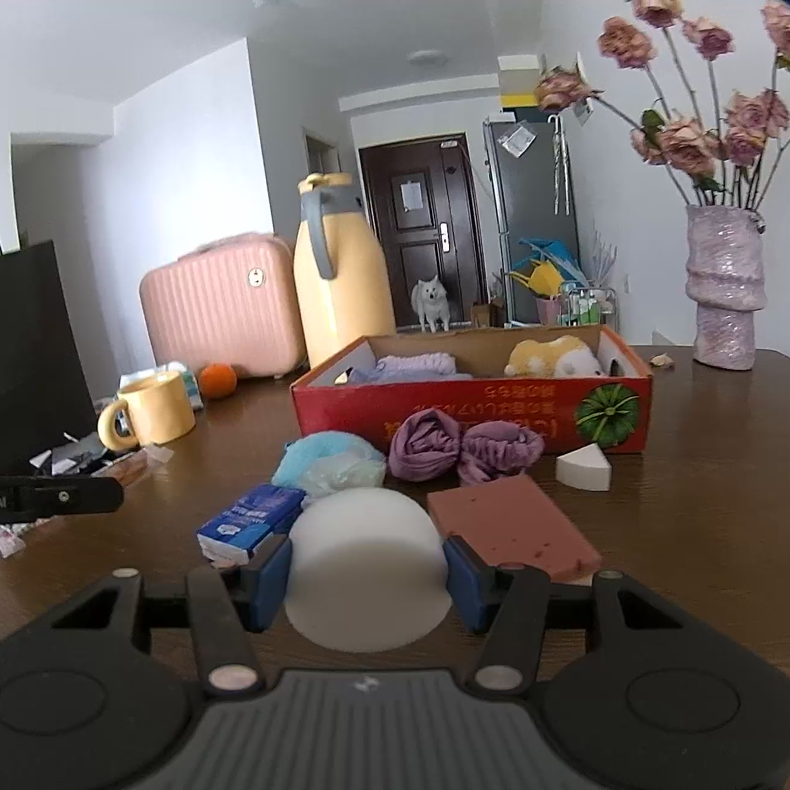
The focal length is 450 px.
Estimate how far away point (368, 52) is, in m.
2.652
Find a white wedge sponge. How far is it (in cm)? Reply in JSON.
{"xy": [583, 467], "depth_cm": 31.1}
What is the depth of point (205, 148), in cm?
251.1
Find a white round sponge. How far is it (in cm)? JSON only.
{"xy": [367, 568], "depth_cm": 11.9}
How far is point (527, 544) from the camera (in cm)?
22.2
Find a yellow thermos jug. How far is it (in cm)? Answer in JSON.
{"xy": [340, 281], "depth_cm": 59.3}
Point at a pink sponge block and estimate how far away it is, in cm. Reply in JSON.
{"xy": [506, 528], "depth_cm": 23.9}
